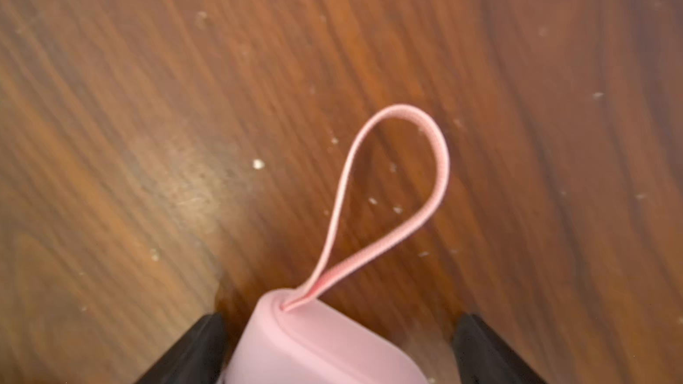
tool-frame move to the pink handle at pixel 320,282 - 0.4 centimetres to the left, 1.4 centimetres up and 0.2 centimetres forward.
